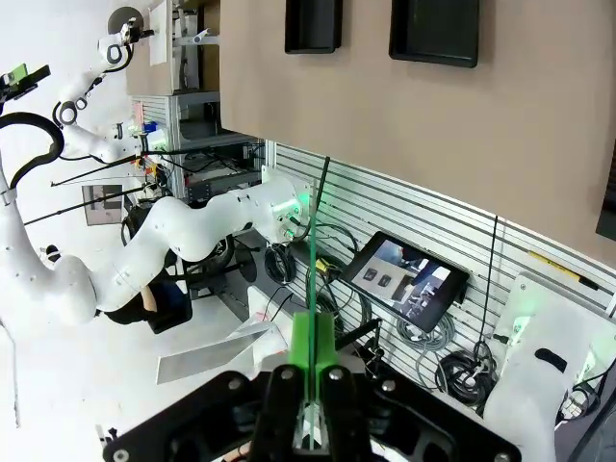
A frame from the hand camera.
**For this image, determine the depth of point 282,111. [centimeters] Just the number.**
72.5

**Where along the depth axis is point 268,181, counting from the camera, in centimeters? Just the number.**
100.1

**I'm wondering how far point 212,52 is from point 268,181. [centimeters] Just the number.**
140.9

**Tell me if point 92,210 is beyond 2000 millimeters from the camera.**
Yes

